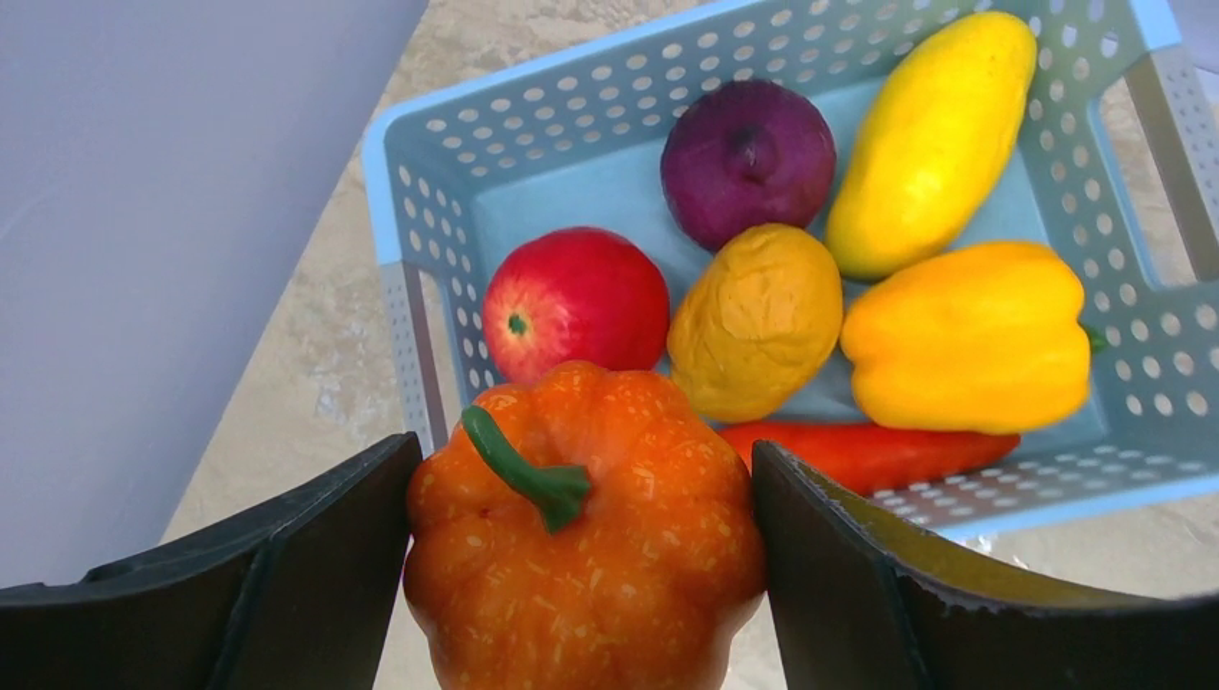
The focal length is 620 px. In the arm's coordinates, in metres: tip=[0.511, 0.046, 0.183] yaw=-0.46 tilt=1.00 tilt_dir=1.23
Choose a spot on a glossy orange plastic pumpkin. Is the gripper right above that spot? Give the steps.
Glossy orange plastic pumpkin: at (582, 577)
Going straight down, the gripper lands at: (586, 450)
Error right in the image ≈ 0.009 m
Error up in the image ≈ -0.021 m
Image right, in the arm's axes = (cos(yaw), sin(yaw)) = (cos(-0.46), sin(-0.46)) = (0.896, -0.444)
Image up, in the arm's axes = (-sin(yaw), cos(yaw)) = (0.444, 0.896)
Move = error right * image right + error up * image up = 0.009 * (0.896, -0.444) + (-0.021) * (0.444, 0.896) = (-0.001, -0.023) m
Target = tip + move = (0.511, 0.046) + (-0.001, -0.023) = (0.510, 0.023) m
Length of the move = sqrt((-0.001)^2 + (-0.023)^2) = 0.023 m
Lined up (within 0.02 m)? 0.023 >= 0.02, so no
